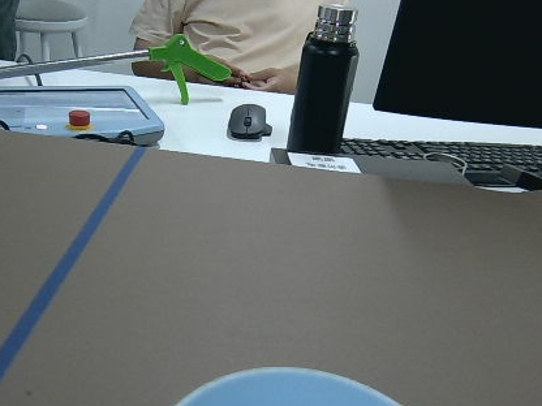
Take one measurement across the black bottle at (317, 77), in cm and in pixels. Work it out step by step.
Physical span ≈ 6.7 cm
Edges: (298, 74), (352, 84)
Apparent span = √((352 - 298)² + (84 - 74)²) = 55 px
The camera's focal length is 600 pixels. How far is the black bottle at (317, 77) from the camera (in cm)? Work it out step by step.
Depth = focal length · physical span / apparent span = 600 · 6.7 / 55 = 73.1 cm
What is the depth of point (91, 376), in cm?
29.5
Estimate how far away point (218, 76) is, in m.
1.09
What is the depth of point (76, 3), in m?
2.07
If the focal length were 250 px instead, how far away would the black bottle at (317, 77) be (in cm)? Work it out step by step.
Depth = focal length · physical span / apparent span = 250 · 6.7 / 55 = 30.5 cm
